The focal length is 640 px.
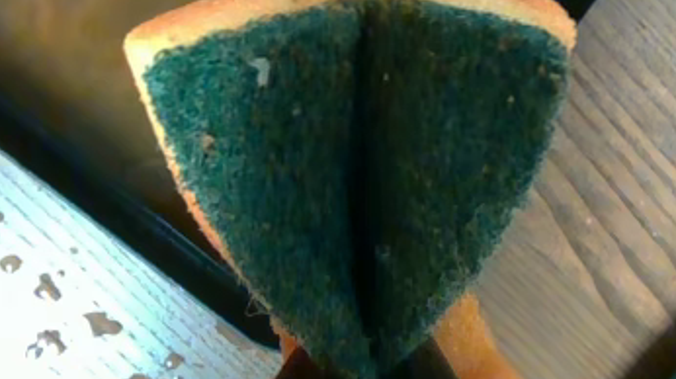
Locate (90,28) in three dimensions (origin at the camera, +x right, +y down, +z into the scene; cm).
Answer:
(-8.8, -5.7, 22.4)

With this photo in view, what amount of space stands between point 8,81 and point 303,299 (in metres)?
0.187

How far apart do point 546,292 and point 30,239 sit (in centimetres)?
20.0

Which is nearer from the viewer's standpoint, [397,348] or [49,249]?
[397,348]

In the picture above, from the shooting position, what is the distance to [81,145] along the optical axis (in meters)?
0.225

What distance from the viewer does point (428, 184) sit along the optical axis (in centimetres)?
7.7

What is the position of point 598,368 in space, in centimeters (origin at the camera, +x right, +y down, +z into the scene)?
(11.2, 7.6, 27.4)

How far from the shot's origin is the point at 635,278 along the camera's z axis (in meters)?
0.276

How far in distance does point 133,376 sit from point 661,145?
23.6 cm

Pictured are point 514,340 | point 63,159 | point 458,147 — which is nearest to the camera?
point 458,147

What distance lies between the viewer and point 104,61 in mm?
225

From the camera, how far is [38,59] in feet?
0.728

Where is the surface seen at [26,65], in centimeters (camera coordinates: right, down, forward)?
(-10.8, -4.3, 22.1)

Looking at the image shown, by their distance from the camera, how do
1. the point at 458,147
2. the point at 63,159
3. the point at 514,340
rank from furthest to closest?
the point at 514,340 → the point at 63,159 → the point at 458,147

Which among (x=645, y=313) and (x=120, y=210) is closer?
(x=120, y=210)

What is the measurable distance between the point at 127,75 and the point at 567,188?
182 millimetres

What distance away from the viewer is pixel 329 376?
7.7 centimetres

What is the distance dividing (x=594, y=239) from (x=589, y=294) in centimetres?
2.3

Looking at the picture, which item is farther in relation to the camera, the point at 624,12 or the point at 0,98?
the point at 624,12

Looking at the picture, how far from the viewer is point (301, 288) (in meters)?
0.078

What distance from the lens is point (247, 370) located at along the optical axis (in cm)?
24.4

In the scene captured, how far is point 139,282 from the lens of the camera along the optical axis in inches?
9.24

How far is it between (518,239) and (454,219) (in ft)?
0.646
